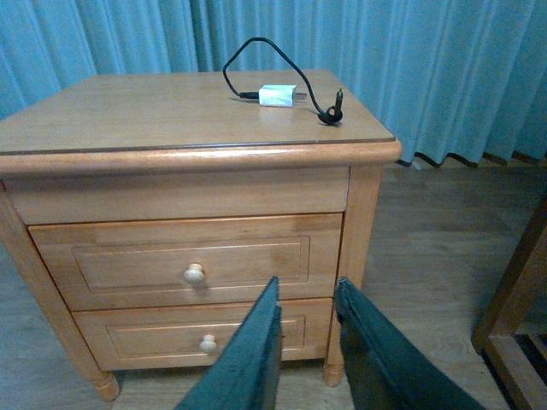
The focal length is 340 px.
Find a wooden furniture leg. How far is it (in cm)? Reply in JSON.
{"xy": [519, 288], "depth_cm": 59.7}
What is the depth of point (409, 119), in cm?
137.7
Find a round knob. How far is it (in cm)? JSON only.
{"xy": [208, 346], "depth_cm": 53.2}
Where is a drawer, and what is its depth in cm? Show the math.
Position in the image: (114, 265)
Endpoints: (48, 268), (336, 256)
Span in pixels = sqrt((336 - 48)^2 + (268 - 256)^2) = 288 px
Real span: about 38.0 cm
Distance from the camera = focal length * real span / span in pixels = 340 * 38.0 / 288 = 44.9 cm
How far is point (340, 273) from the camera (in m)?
0.47
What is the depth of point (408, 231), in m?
1.07
